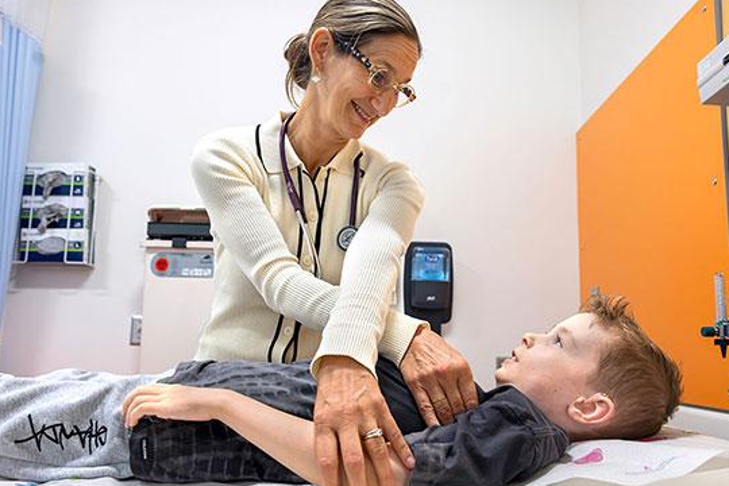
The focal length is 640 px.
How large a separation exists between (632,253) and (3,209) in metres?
2.48

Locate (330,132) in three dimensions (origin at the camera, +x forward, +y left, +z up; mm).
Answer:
(1353, 73, 232)

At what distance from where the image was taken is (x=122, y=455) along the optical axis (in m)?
1.01

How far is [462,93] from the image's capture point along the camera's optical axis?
116 inches

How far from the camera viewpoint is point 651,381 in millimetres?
1114

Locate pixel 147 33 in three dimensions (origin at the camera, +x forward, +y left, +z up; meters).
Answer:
(3.01, 1.02, 0.99)

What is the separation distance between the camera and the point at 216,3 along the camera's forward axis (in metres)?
3.02

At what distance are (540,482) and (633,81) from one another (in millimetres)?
1765

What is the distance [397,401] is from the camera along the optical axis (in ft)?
3.45

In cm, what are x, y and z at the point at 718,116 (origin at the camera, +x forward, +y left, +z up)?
(165, -90, 32)

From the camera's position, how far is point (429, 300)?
2730 millimetres

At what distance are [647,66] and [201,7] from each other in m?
1.98

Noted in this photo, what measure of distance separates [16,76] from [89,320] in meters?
1.10

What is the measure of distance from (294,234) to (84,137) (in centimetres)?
206

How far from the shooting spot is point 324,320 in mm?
1098

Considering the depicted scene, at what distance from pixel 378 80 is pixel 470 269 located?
5.48 ft

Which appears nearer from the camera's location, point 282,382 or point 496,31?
point 282,382

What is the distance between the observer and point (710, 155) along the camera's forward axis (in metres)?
1.69

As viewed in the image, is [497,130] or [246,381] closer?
[246,381]

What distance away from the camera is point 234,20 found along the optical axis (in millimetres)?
3011
